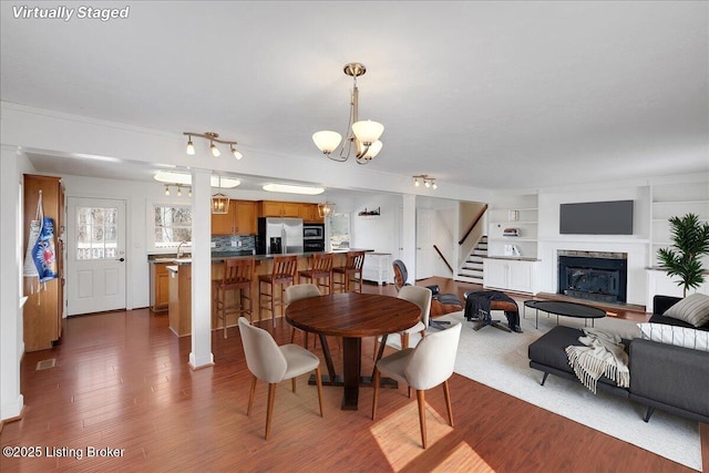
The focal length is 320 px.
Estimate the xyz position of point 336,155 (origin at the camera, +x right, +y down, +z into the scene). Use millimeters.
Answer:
(-247, -1094, 4309)

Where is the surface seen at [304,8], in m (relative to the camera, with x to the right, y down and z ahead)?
(-0.22, -1.01, 1.40)

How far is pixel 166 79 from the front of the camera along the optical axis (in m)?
2.08

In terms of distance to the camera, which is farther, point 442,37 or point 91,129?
point 91,129

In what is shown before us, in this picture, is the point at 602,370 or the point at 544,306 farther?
the point at 544,306

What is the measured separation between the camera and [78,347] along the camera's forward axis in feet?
12.8

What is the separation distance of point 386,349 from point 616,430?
7.05 feet

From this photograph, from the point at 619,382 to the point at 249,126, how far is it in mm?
3741

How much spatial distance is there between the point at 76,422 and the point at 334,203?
22.9ft

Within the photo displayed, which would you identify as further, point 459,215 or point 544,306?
point 459,215

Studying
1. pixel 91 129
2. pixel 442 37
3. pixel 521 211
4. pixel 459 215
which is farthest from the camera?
pixel 459 215

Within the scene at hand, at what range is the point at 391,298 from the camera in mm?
3197

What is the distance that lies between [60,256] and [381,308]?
4443 mm

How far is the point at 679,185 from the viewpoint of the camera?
5.59 metres

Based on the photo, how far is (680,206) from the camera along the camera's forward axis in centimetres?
557

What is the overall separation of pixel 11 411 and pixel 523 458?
145 inches

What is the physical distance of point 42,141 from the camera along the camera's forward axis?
253 cm

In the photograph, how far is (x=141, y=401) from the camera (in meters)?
2.67

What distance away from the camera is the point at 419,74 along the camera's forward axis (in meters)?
2.03

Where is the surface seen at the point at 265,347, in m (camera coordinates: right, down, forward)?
(-0.60, 0.75, 2.16)

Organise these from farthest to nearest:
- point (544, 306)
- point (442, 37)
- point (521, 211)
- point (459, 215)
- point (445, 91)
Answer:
point (459, 215) → point (521, 211) → point (544, 306) → point (445, 91) → point (442, 37)

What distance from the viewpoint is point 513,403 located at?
2.65 metres

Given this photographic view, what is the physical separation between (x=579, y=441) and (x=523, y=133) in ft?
8.84
